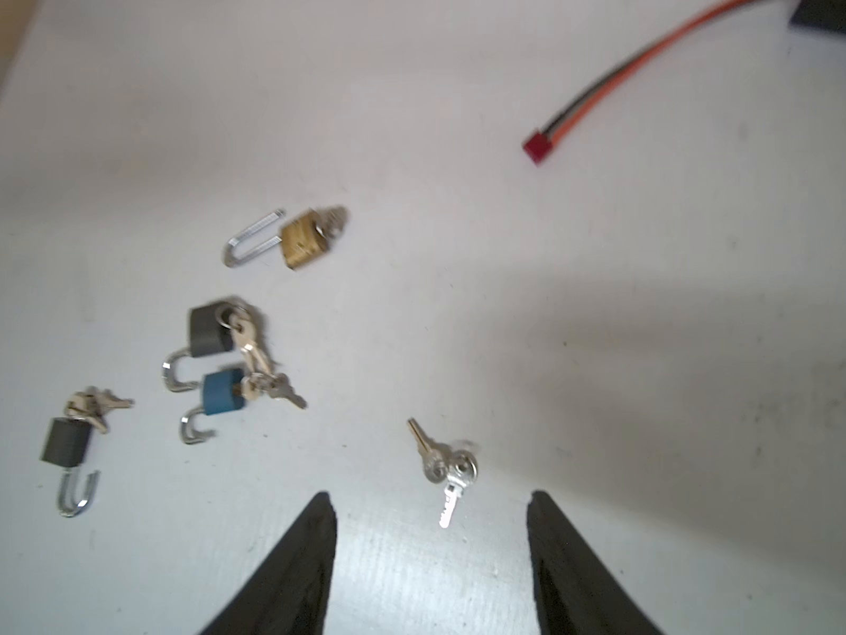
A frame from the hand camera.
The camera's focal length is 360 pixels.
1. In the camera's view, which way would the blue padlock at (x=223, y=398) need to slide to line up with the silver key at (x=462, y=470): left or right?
right
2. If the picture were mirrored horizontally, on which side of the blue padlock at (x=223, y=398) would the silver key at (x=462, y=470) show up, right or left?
left
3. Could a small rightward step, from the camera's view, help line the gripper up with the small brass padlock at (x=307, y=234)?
no
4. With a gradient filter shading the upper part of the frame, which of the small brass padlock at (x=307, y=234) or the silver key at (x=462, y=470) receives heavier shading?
the small brass padlock
